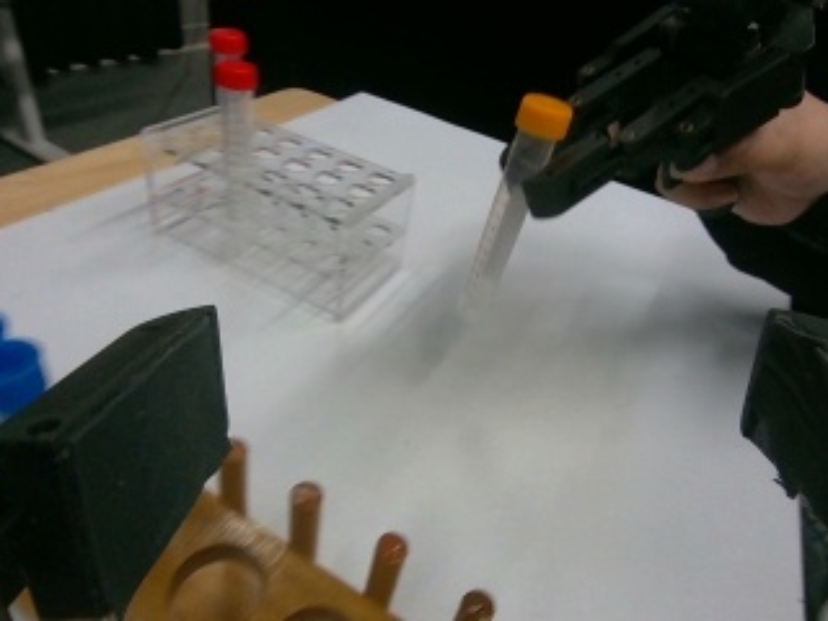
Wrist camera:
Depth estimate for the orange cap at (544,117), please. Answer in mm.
219

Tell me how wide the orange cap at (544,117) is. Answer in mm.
19

